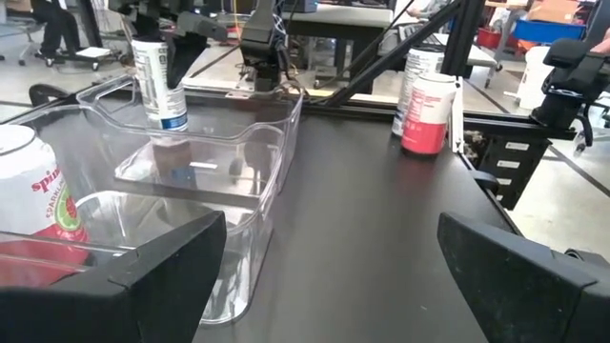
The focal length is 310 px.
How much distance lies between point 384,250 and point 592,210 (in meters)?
2.244

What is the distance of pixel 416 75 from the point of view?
1.686ft

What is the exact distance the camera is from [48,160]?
0.773ft

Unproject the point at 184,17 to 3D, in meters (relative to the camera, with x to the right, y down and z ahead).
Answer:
(-0.145, -0.184, 0.359)

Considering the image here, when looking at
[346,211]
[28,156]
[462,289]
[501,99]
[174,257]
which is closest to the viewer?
[174,257]

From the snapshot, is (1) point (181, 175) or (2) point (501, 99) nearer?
(1) point (181, 175)

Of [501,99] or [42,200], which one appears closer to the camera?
[42,200]

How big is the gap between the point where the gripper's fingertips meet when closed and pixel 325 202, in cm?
29.1

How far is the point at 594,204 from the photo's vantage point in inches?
75.07

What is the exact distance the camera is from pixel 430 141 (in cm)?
50.4

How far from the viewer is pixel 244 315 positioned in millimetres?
258

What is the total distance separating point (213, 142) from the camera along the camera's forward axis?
0.349 metres

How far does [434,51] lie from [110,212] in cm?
52.3

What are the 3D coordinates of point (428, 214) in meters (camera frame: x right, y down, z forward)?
(0.153, 0.051, 0.391)

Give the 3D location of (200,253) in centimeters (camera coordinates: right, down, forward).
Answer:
(-3.0, 2.2, 8.5)

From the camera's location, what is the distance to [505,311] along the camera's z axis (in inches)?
3.03

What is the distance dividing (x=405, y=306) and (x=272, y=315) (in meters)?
0.119

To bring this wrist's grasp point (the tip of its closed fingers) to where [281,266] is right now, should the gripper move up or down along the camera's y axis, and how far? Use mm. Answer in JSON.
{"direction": "down", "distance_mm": 72}

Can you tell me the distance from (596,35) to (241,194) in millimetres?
676

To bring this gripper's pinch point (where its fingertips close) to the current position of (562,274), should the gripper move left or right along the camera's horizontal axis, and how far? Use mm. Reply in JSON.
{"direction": "right", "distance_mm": 42}

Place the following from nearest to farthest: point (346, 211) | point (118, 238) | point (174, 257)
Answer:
1. point (174, 257)
2. point (118, 238)
3. point (346, 211)

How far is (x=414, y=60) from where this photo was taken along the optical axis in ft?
1.672

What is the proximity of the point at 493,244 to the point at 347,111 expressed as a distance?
588 millimetres

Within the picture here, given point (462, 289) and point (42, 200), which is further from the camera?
point (42, 200)

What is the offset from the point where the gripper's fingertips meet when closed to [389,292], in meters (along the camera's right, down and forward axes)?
(0.066, 0.091, 0.178)

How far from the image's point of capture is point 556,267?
0.216 feet

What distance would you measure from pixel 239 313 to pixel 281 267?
2.43 inches
